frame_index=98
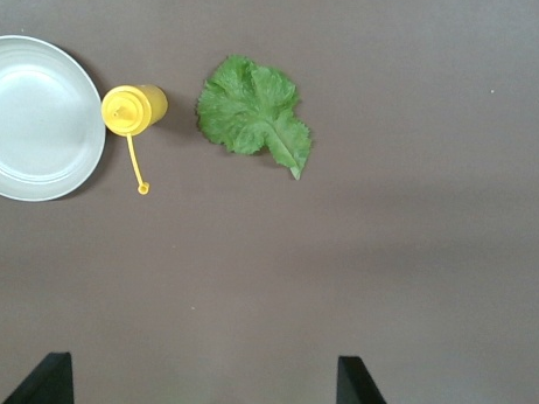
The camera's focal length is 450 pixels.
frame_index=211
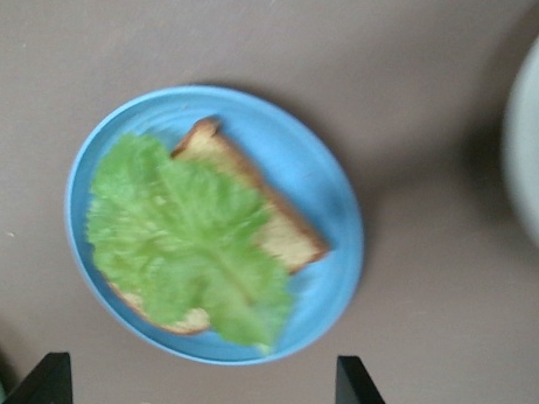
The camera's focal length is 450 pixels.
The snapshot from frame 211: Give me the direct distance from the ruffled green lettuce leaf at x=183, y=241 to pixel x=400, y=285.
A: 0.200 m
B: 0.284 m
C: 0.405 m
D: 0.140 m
D: 0.140 m
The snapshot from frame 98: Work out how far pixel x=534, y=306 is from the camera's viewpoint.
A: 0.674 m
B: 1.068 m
A: 0.674 m
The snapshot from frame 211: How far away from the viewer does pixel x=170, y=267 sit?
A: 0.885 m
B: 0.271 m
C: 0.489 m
B: 0.271 m
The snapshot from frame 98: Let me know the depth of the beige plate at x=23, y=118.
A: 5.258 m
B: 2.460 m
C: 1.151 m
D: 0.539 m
D: 0.539 m
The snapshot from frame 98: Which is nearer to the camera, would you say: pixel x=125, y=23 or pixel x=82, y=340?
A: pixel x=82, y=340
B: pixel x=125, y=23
B: pixel x=125, y=23
